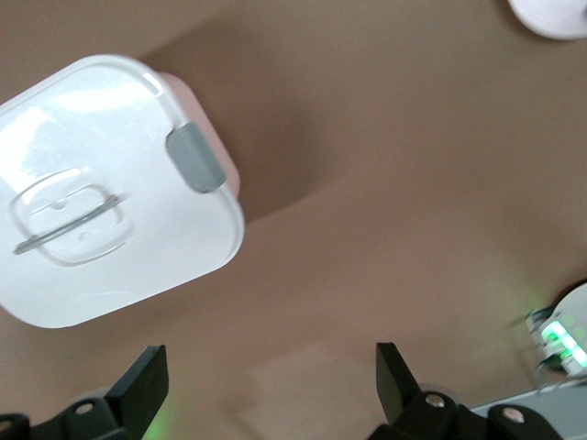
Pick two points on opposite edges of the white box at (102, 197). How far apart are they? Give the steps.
Actual span ≈ 25.7 cm
Edges: (55, 74), (142, 299)
Span in the image = √((142 − 55)² + (299 − 74)²) = 241 px
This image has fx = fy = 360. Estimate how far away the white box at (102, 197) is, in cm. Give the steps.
Distance from the camera = focal length × actual span / span in the image = 360 × 25.7 / 241 = 38.4 cm
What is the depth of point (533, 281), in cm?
57.4
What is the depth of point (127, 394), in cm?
11.4
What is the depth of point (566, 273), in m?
0.565
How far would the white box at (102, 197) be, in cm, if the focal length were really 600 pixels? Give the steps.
Distance from the camera = focal length × actual span / span in the image = 600 × 25.7 / 241 = 64.0 cm
